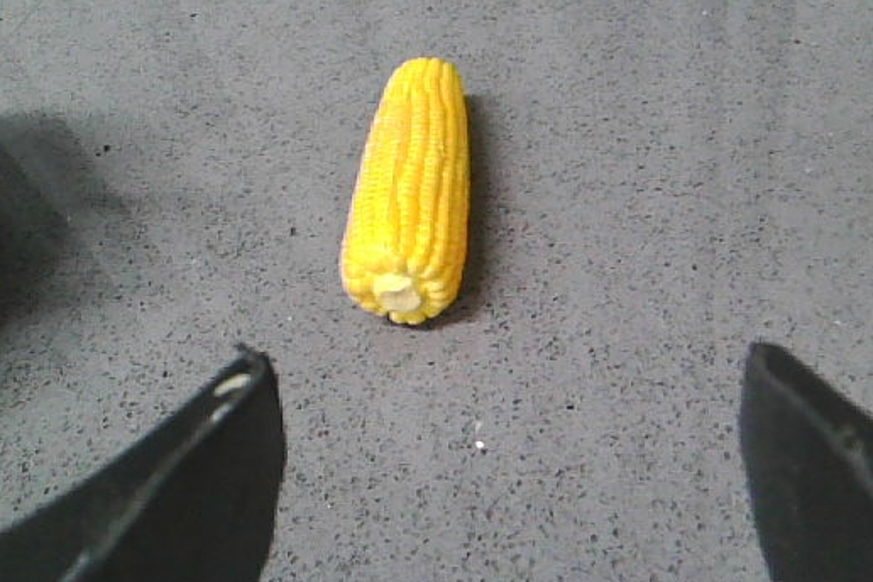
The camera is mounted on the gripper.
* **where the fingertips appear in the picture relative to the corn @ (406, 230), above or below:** below
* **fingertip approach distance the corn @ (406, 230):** 20.7 centimeters
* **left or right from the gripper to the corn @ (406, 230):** left
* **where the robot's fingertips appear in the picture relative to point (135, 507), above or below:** above
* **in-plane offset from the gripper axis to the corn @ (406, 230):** left: 3.8 centimeters, down: 6.5 centimeters
